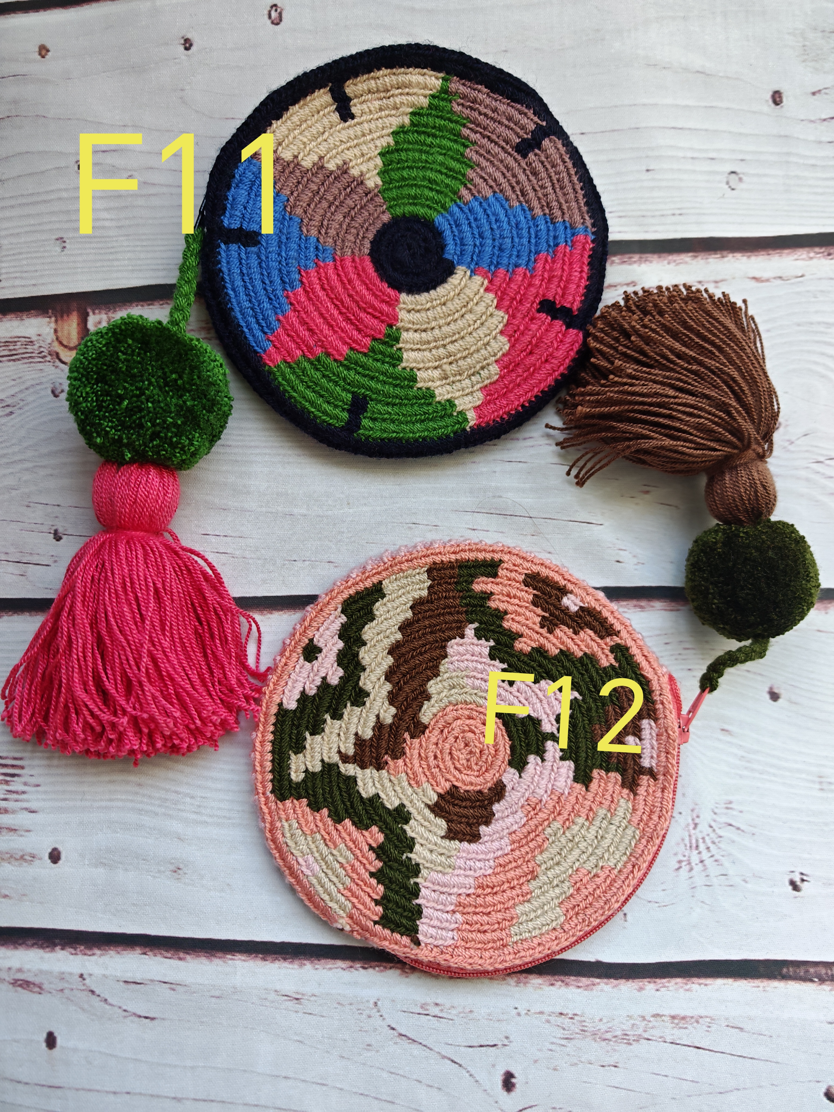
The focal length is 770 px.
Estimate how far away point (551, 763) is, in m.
0.218
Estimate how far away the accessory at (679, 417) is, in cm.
21.9
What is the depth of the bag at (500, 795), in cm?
22.8
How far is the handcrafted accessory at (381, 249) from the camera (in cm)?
23.9
